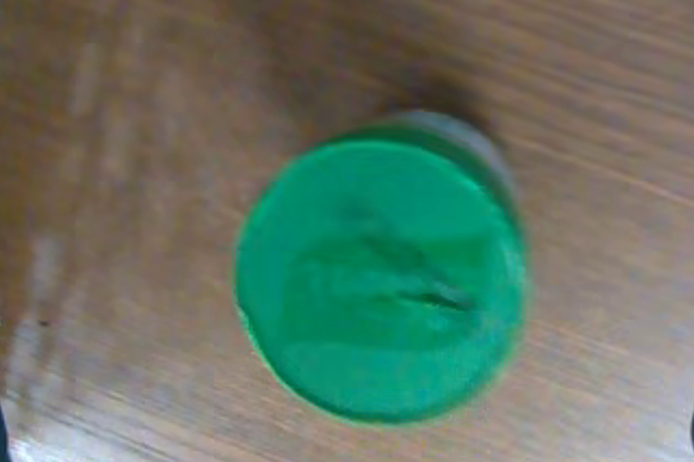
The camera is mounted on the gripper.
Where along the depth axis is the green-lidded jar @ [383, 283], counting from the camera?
15.4 centimetres
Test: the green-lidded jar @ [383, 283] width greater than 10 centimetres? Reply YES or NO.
NO
